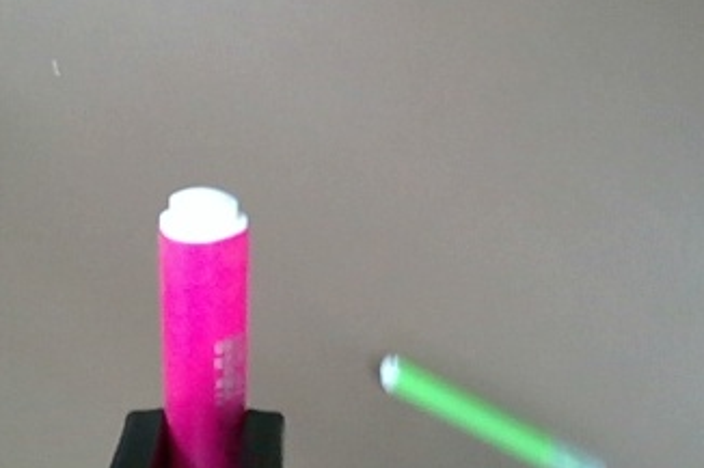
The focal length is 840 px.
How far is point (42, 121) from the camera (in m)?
0.467
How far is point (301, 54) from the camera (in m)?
0.456
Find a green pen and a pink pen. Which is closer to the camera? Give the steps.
Green pen: pixel (404, 380), depth ≈ 45.1 cm
Pink pen: pixel (204, 229), depth ≈ 13.0 cm
Compare the depths: 13.0 < 45.1
Answer: pink pen
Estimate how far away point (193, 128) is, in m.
0.461
